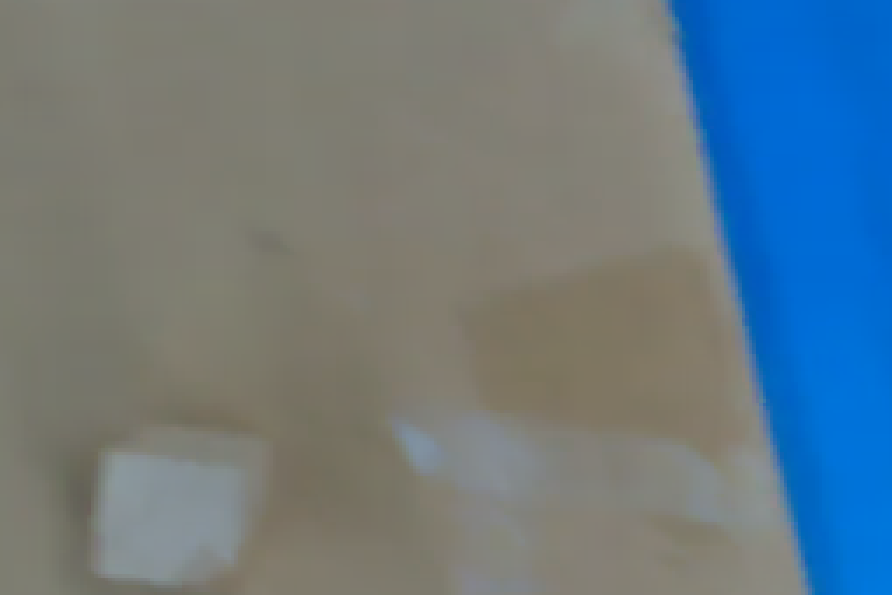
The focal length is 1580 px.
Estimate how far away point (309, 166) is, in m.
0.37
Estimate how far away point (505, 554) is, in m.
0.39
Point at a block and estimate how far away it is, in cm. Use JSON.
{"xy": [180, 474], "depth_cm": 38.7}
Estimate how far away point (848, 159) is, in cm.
37.7
